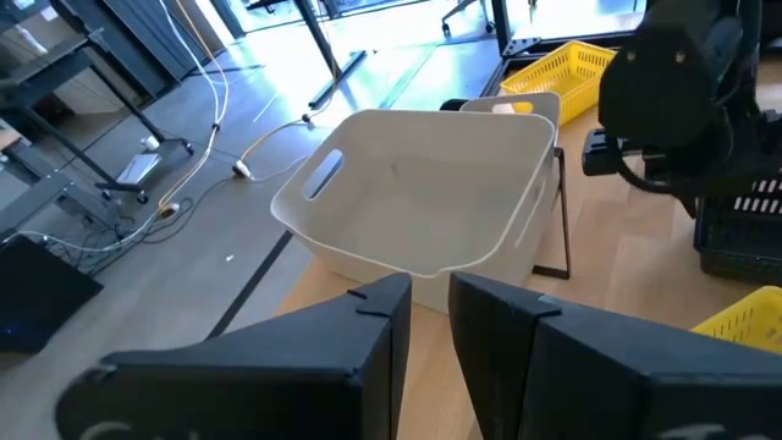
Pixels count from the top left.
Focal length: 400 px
- How far should the hand move laterally to line up with the black basket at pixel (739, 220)? No need to be exact. Tell me briefly.
- Estimate: 341 mm to the right.
- What is the distance between the camera and the black basket? No need to be exact. Tell me briefly.
- Maybe 398 mm.
